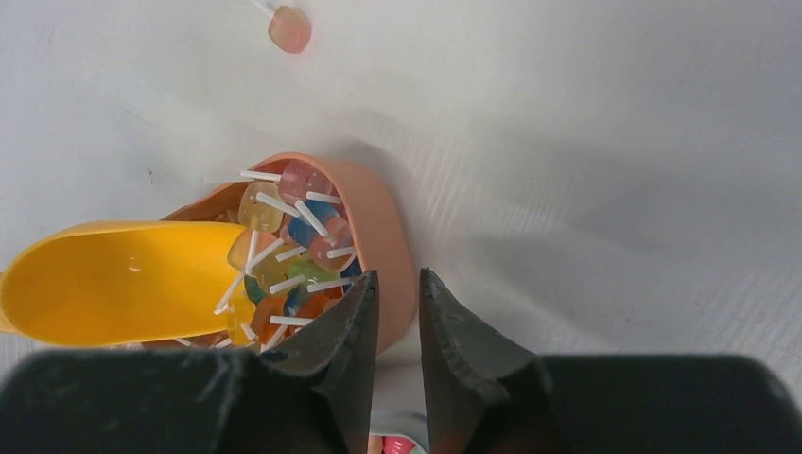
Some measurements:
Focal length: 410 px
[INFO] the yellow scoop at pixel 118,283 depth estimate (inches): 7.6
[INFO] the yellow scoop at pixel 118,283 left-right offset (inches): 5.3 left
